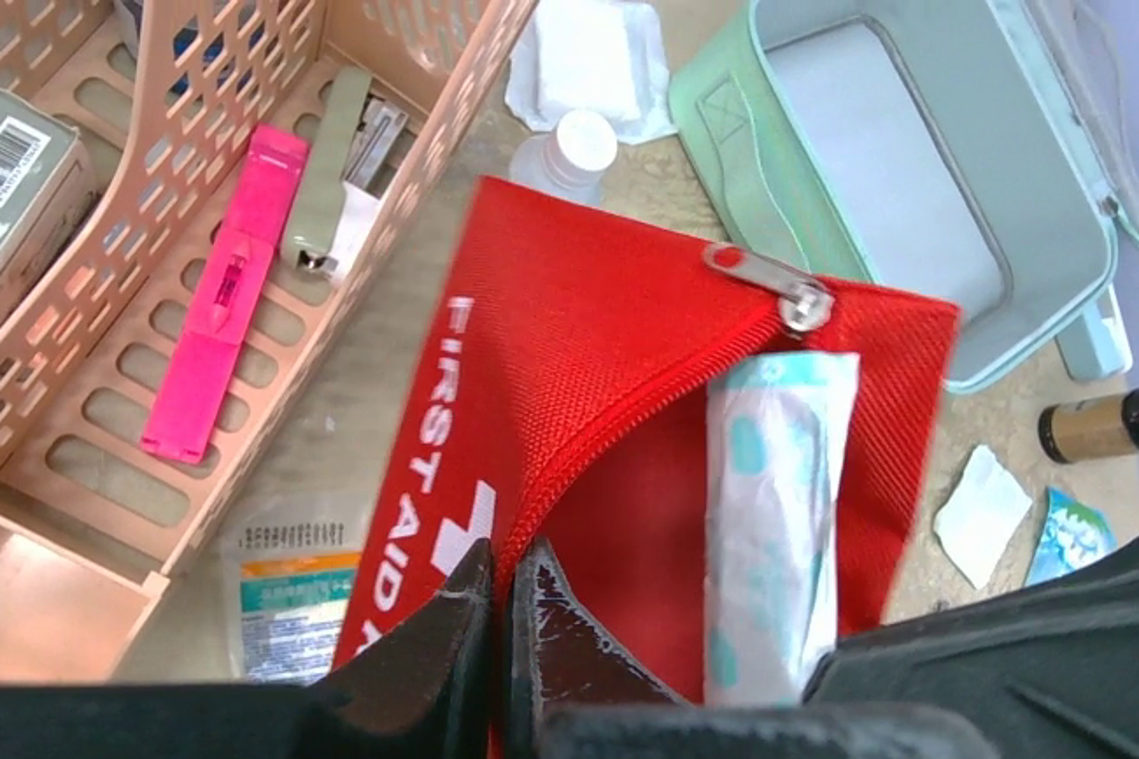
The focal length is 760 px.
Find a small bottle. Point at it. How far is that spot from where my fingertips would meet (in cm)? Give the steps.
Where the fingertips would meet: pixel (514, 555), depth ~ 14.8 cm
Small bottle: pixel (1118, 425), depth ~ 50.2 cm
Forward = object depth - fingertip depth = 50.2 - 14.8 = 35.4 cm
Right of the fingertips ~ 38.8 cm
Down from the fingertips ~ -2.7 cm
Distance = sqrt(forward**2 + right**2 + down**2) = sqrt(35.4**2 + 38.8**2 + (-2.7)**2) = 52.6 cm
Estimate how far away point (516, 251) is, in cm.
18.0
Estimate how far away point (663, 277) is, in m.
0.159
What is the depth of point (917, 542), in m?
0.487
